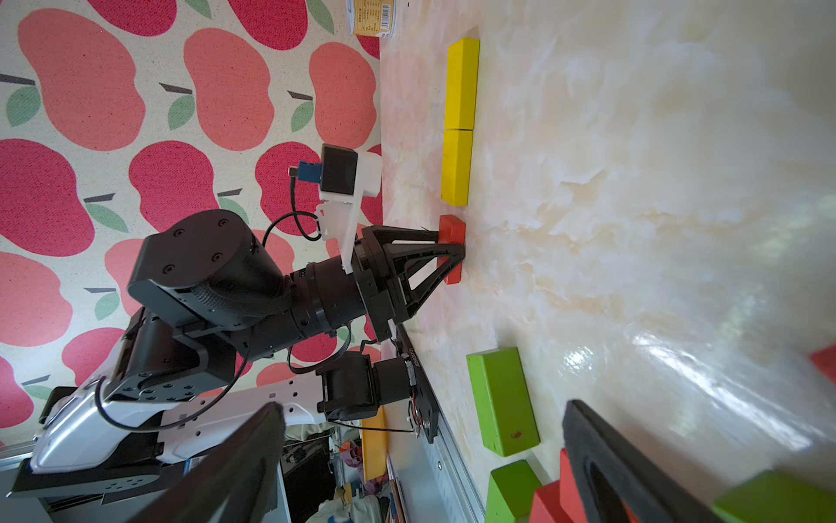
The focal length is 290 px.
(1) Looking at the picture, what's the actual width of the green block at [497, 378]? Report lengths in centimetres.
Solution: 3.7 centimetres
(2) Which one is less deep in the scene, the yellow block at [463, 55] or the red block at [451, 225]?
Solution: The yellow block
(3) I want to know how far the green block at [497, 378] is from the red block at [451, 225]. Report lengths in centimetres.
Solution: 12.8 centimetres
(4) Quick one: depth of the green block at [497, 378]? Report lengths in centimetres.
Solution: 20.3 centimetres
